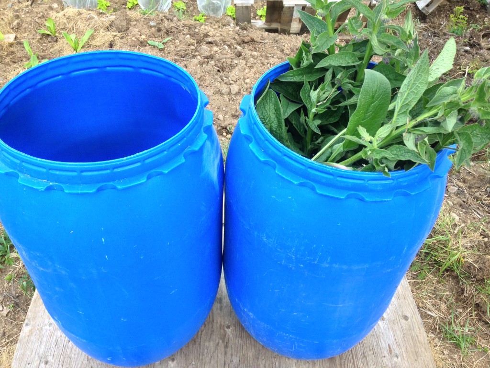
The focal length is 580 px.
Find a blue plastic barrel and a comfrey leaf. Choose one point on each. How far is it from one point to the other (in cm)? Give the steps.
Blue plastic barrel: at (317, 239), depth ≈ 127.5 cm
Comfrey leaf: at (370, 105), depth ≈ 120.0 cm
Difference across the image ≈ 30.0 cm
Depth difference = 127.5 - 120.0 = 7.5 cm
Total distance = √(difference across the image² + depth difference²) = √(30.0² + 7.5²) = 30.9 cm
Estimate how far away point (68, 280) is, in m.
1.320
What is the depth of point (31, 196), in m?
1.201
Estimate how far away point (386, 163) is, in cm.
118.8
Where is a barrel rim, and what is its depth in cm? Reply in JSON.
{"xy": [317, 168], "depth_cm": 119.9}
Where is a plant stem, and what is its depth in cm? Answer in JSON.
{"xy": [329, 32], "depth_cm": 135.2}
